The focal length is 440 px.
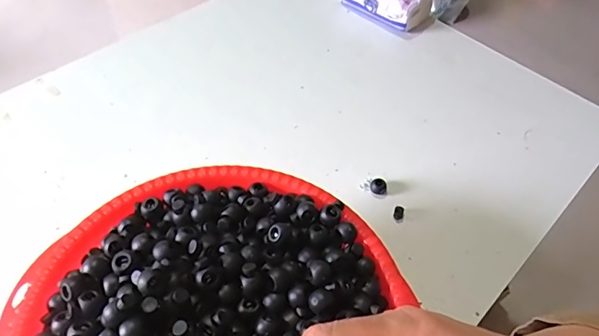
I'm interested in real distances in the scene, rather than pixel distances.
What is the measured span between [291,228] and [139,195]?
111 millimetres

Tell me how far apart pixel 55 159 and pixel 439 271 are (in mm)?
376

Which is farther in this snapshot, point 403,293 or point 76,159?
point 76,159

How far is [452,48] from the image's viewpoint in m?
0.559

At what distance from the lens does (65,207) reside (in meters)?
0.405

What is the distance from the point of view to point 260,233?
302mm

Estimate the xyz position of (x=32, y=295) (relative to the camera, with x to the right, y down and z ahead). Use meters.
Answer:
(-0.163, 0.078, 0.271)

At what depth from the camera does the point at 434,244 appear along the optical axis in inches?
15.96

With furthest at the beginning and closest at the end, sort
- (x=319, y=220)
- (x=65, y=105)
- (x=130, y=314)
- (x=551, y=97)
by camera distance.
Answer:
(x=551, y=97), (x=65, y=105), (x=319, y=220), (x=130, y=314)

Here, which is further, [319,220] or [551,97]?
[551,97]

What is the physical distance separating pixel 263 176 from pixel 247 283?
0.094 m

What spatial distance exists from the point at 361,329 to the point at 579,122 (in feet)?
1.622

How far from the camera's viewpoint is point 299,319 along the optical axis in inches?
10.59

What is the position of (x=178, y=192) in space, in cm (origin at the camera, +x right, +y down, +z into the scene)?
(-8.7, 1.8, 32.1)

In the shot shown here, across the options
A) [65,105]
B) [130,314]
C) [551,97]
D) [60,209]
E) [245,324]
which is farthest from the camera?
[551,97]

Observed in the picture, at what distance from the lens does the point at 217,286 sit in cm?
26.6

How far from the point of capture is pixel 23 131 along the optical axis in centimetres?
45.2

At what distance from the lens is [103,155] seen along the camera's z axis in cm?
43.9

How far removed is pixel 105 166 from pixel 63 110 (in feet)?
0.310

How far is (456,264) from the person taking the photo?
39.4cm

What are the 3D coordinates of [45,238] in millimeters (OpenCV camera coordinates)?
(-224, 62, 391)

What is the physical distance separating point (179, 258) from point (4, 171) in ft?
0.852

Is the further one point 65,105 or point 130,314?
point 65,105
